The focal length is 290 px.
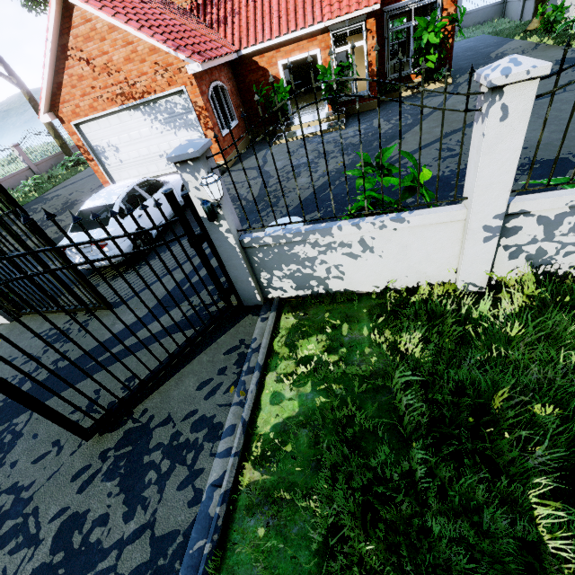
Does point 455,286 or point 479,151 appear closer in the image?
point 479,151

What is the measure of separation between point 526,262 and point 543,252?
8.0 inches

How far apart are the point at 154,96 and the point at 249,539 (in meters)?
12.3

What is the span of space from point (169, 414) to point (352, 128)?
11.6m

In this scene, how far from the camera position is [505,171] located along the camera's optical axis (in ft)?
9.61

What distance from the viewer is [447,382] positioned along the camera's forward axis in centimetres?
322

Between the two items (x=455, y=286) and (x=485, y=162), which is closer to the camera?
(x=485, y=162)

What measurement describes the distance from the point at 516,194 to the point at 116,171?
13889 mm

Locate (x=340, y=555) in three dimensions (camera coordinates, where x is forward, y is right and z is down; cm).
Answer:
(240, 44, 224)

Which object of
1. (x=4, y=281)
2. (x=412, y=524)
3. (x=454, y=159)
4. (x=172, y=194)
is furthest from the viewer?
(x=454, y=159)

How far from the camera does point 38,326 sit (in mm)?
6207

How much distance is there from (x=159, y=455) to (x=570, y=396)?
170 inches

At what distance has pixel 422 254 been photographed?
3.89 meters

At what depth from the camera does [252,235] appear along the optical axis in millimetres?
4191

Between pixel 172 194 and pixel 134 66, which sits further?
pixel 134 66

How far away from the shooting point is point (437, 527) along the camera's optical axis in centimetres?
228

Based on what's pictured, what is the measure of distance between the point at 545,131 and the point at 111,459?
35.5 feet

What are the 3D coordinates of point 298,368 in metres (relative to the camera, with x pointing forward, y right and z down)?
(3.76, 0.15, 1.06)

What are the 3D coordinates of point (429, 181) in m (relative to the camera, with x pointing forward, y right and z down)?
(6.59, 3.27, -2.44)

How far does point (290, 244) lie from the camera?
4137 millimetres

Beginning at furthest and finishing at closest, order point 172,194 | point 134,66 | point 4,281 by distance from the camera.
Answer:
point 134,66
point 172,194
point 4,281

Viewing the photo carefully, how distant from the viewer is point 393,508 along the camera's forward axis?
2.54 meters

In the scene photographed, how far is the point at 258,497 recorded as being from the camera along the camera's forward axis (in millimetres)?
2857
